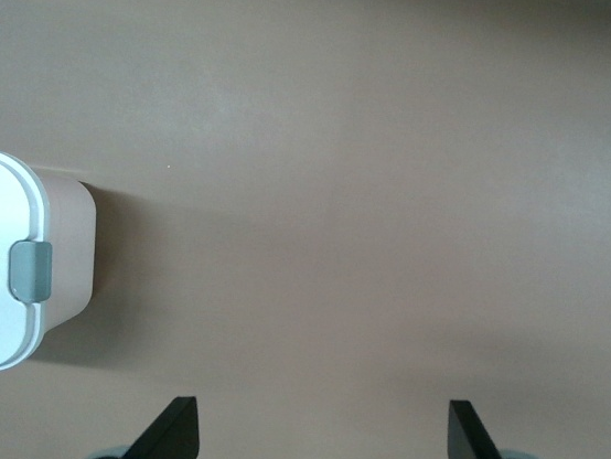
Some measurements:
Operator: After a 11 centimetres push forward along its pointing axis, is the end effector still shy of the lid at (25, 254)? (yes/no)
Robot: yes
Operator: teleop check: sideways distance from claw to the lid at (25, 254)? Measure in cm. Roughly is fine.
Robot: 32 centimetres left
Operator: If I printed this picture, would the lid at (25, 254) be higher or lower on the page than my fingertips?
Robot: higher
